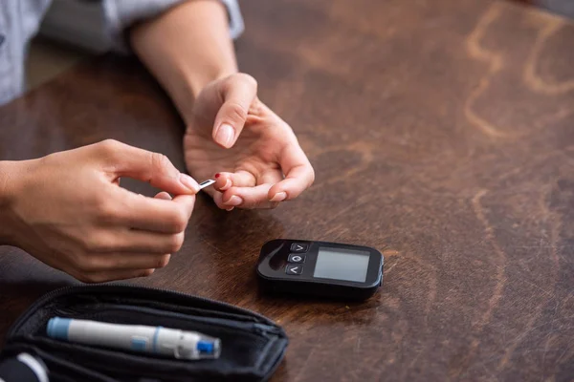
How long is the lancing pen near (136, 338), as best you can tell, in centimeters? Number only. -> 10.3
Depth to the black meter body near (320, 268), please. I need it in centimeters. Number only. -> 71.6
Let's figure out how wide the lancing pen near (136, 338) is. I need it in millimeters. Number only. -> 15
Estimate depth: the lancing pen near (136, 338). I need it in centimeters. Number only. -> 65.0
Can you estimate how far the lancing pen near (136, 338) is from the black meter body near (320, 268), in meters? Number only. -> 0.134
